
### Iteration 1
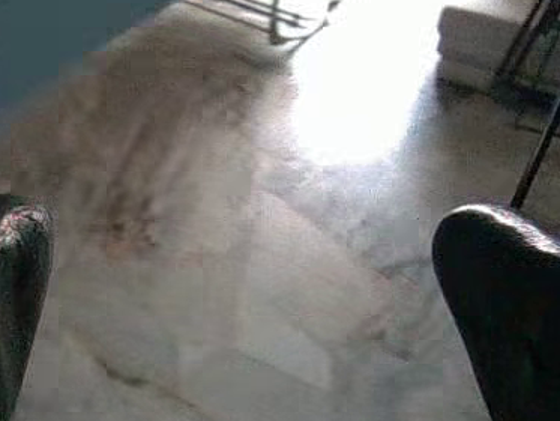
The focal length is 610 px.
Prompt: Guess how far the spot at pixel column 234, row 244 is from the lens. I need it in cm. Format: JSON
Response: {"estimate_cm": 109}


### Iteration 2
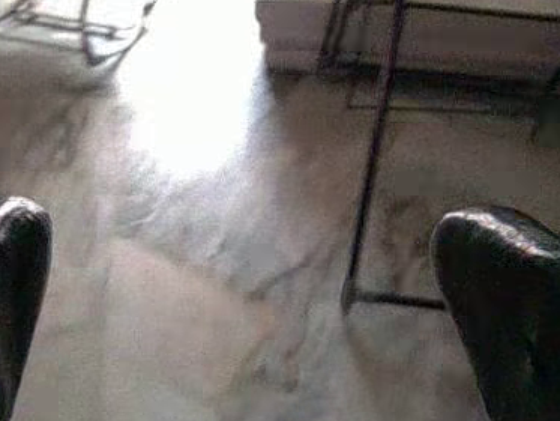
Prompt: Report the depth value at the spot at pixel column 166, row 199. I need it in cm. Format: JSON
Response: {"estimate_cm": 116}

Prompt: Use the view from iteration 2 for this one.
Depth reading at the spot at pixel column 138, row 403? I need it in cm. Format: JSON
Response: {"estimate_cm": 84}

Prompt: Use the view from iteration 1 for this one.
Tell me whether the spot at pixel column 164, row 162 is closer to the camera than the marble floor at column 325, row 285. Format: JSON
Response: {"estimate": false}

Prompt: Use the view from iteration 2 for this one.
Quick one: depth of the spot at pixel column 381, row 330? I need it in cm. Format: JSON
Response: {"estimate_cm": 100}

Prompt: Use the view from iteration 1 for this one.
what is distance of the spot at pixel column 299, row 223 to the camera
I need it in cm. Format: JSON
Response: {"estimate_cm": 116}

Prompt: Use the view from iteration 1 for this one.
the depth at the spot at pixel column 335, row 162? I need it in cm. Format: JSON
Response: {"estimate_cm": 133}

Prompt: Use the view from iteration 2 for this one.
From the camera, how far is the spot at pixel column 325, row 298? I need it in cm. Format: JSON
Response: {"estimate_cm": 103}

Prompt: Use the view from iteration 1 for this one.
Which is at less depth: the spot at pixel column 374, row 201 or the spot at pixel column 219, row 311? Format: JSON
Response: {"estimate": "spot at pixel column 219, row 311"}

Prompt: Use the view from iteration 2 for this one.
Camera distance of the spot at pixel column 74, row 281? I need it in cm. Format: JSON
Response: {"estimate_cm": 98}

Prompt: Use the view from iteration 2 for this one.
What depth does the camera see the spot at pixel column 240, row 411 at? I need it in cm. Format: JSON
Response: {"estimate_cm": 86}

